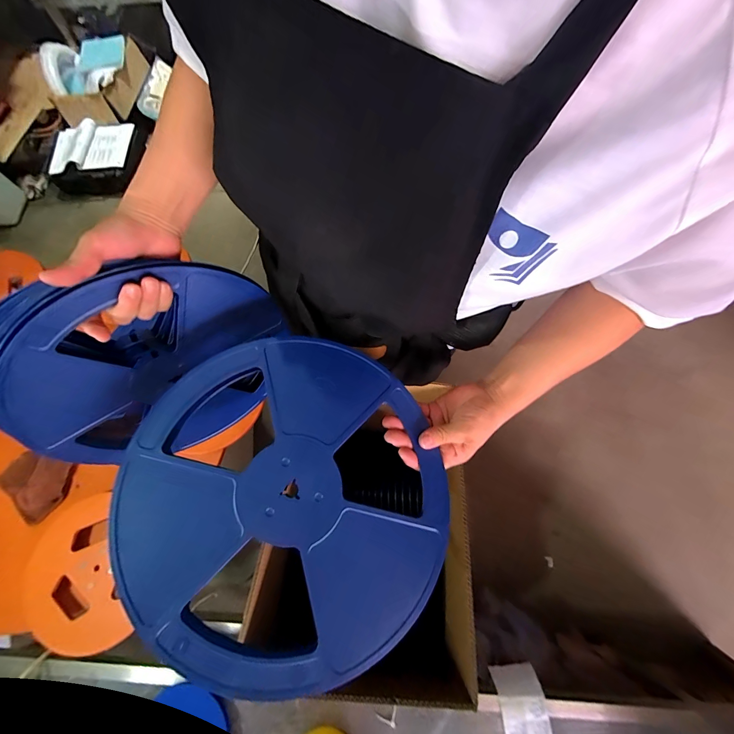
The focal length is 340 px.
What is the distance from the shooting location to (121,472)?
0.323 meters

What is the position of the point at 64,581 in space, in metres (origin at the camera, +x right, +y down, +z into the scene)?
(-0.569, 0.403, 0.632)

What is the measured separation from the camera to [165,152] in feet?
1.118

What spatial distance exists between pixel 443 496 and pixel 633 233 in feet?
0.921

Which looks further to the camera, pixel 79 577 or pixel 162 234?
pixel 79 577

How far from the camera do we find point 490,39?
6.17 inches

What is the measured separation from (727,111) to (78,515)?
3.265 ft

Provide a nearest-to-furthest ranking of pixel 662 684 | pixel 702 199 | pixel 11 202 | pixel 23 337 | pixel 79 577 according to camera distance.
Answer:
pixel 702 199 < pixel 23 337 < pixel 79 577 < pixel 662 684 < pixel 11 202

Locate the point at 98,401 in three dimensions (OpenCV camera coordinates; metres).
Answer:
(-0.319, 0.041, 0.400)

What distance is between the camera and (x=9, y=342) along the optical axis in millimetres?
311

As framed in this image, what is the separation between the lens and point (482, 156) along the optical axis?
0.184 metres

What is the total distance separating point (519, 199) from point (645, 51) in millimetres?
72

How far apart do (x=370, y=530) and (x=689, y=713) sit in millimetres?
846

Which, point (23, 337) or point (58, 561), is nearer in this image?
point (23, 337)

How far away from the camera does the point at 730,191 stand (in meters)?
0.159

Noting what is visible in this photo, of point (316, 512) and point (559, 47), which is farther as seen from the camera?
point (316, 512)

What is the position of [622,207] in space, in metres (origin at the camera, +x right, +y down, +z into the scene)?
(0.138, -0.086, 0.182)

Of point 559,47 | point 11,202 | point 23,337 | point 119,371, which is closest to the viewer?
point 559,47

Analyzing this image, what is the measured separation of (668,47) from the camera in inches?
5.55

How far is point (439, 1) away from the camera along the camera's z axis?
152 millimetres

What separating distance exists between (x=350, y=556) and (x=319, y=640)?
0.070 m

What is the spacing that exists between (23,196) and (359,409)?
80.98 inches

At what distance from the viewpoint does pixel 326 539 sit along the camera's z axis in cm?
32.3
